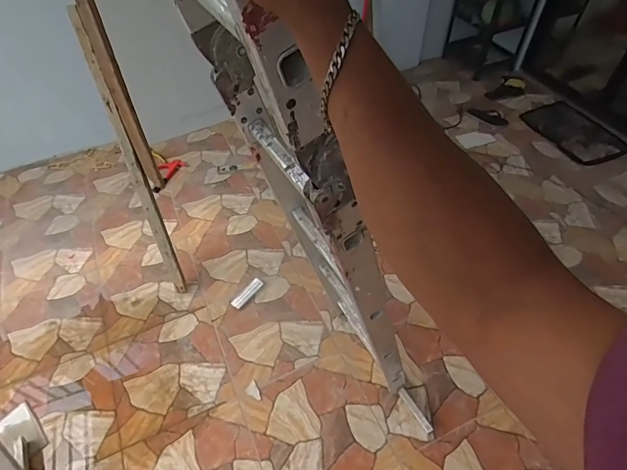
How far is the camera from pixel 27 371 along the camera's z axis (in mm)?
1443

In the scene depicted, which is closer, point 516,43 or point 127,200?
point 127,200

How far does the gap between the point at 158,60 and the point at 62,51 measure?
48.7 cm

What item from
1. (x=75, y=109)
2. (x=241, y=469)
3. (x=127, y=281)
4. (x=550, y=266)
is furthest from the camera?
(x=75, y=109)

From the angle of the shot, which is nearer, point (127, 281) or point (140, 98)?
point (127, 281)

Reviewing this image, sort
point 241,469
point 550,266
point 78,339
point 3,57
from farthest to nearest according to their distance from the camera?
1. point 3,57
2. point 78,339
3. point 241,469
4. point 550,266

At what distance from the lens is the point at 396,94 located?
9.92 inches

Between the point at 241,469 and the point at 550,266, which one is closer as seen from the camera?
the point at 550,266

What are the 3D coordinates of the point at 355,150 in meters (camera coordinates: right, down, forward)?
(0.027, -0.055, 0.257)

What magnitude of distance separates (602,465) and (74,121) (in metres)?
2.586

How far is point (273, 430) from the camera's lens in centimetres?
130.7

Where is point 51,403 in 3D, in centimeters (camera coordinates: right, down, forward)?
(-91.5, 58.8, 133.9)

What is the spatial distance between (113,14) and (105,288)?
1272 millimetres

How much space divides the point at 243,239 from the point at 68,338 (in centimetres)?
80.2

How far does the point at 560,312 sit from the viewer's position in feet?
0.705

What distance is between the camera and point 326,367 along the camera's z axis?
4.735 feet

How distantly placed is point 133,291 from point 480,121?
1.992m

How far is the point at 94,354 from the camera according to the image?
146.6 centimetres

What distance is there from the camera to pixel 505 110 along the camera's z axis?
2.172 m

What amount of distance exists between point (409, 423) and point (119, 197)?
1669mm

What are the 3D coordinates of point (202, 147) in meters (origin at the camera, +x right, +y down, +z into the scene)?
(-0.644, -0.505, 2.244)

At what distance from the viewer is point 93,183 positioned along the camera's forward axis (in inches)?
78.97

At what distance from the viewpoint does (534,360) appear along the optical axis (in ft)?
0.678
